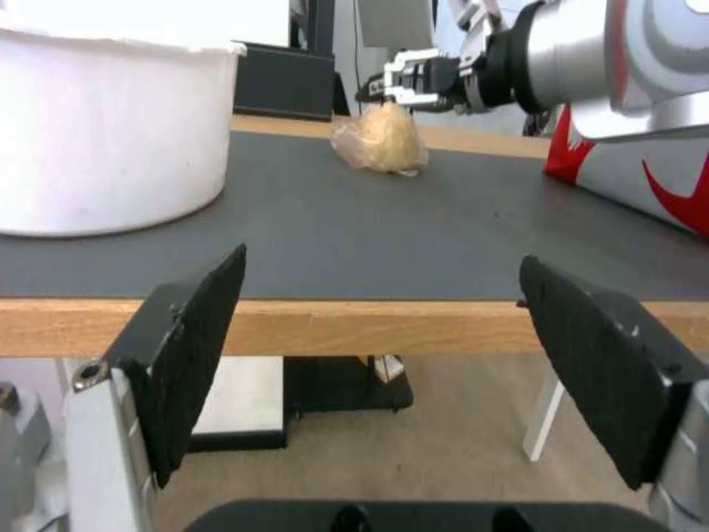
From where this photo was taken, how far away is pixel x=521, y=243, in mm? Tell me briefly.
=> The camera is 310 mm from pixel x=521, y=243.
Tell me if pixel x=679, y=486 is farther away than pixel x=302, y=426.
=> No
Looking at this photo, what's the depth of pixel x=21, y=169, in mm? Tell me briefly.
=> Close to 201 mm.
